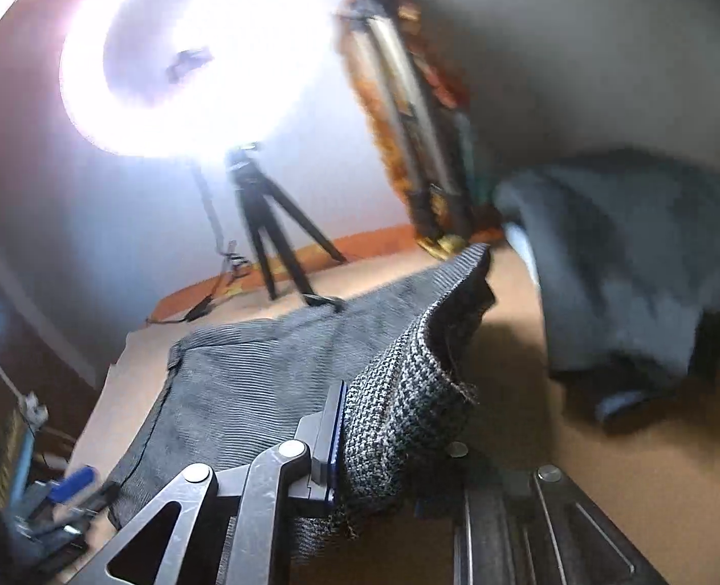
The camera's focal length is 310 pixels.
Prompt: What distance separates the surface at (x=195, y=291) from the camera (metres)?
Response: 0.55 metres.

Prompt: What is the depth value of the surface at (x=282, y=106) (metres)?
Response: 0.33 metres.

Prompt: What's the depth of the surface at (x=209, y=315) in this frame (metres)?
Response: 0.45 metres.

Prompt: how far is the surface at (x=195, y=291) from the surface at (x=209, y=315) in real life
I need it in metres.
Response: 0.14 metres.

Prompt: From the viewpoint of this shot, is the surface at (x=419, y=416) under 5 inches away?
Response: Yes.

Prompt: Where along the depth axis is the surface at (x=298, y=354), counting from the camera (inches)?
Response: 10 inches.

